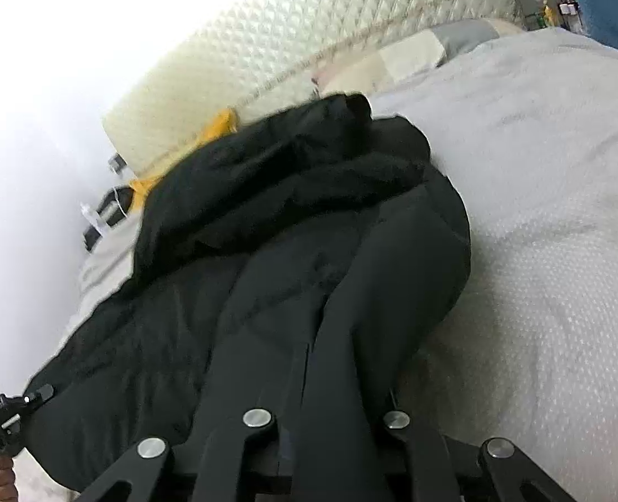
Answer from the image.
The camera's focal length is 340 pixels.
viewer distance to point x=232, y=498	2.1 inches.
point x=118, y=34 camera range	44.4 inches.
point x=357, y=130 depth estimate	16.3 inches.
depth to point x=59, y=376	11.3 inches.
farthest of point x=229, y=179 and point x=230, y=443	Point x=229, y=179.
